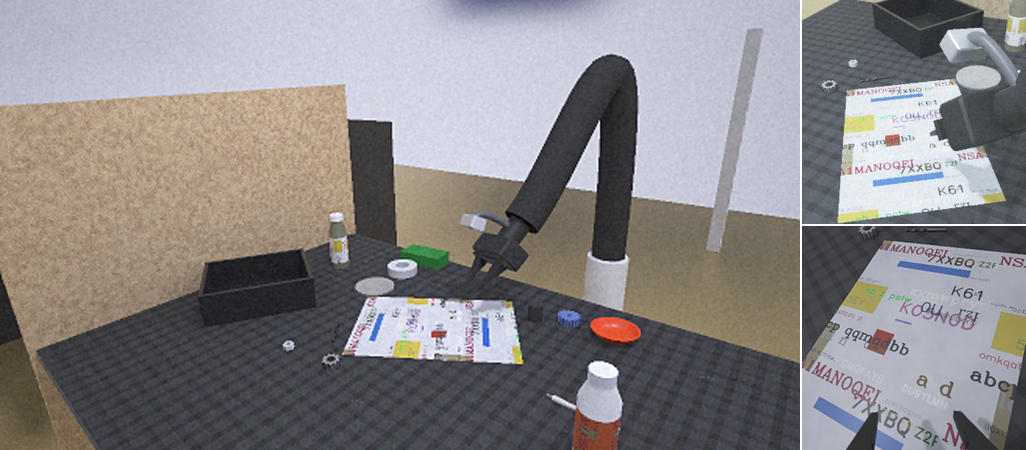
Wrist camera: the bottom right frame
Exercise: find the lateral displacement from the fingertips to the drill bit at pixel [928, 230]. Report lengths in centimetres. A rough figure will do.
right by 3 cm
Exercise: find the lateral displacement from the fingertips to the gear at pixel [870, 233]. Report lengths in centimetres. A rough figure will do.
left by 5 cm
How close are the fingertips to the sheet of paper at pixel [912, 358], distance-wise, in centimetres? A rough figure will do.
8 cm
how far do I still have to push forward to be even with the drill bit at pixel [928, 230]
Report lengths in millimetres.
213 mm
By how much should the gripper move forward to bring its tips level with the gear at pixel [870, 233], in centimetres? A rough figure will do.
23 cm
